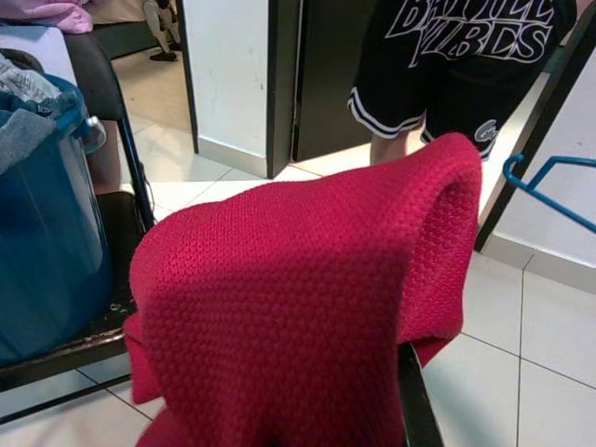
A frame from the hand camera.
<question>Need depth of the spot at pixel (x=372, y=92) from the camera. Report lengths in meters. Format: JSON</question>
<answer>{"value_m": 0.862}</answer>
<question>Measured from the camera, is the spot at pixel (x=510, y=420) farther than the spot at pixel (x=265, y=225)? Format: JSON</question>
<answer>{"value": true}</answer>
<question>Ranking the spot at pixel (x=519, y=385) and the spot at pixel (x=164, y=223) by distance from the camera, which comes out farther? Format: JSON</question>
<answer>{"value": "spot at pixel (x=519, y=385)"}</answer>
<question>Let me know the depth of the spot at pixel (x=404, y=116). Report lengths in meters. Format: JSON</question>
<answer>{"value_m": 0.882}</answer>
